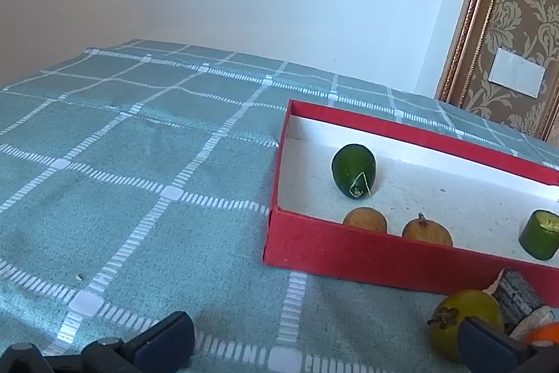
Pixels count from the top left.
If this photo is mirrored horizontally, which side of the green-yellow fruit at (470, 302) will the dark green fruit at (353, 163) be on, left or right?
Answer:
right
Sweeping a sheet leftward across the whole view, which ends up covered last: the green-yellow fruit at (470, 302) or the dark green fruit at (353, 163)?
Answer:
the dark green fruit
